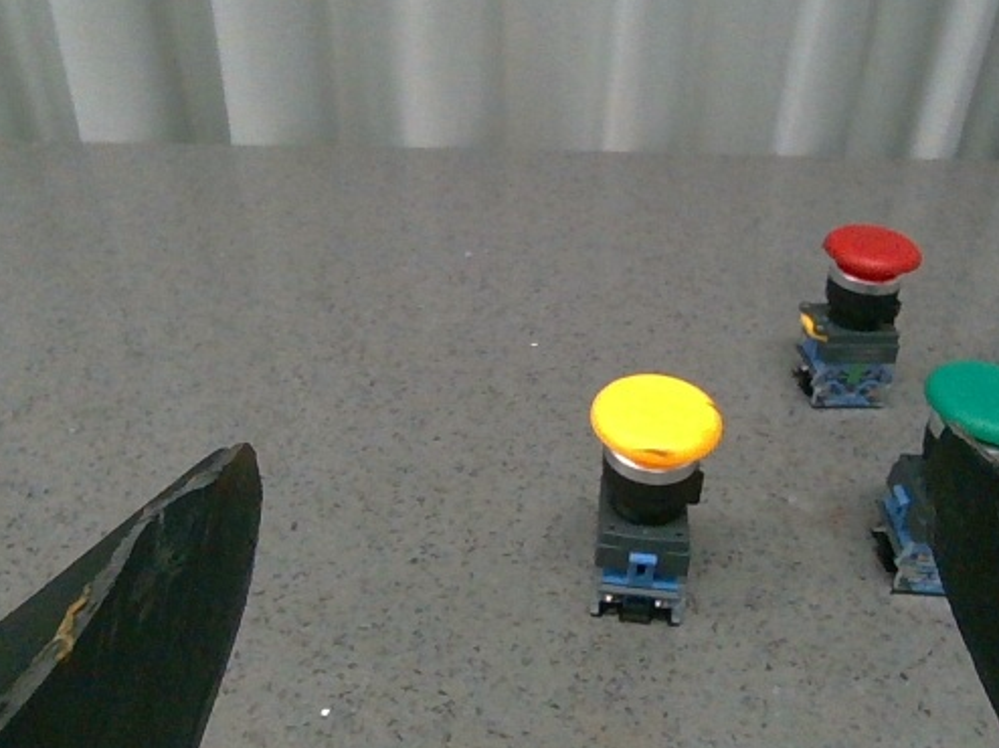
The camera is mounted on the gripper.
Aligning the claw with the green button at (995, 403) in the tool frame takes 0.141 m to the right and 0.086 m down.
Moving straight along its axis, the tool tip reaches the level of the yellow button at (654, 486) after 0.099 m.
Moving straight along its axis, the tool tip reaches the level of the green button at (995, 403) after 0.117 m.
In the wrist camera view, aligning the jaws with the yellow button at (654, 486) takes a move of 0.034 m to the right and 0.101 m down.
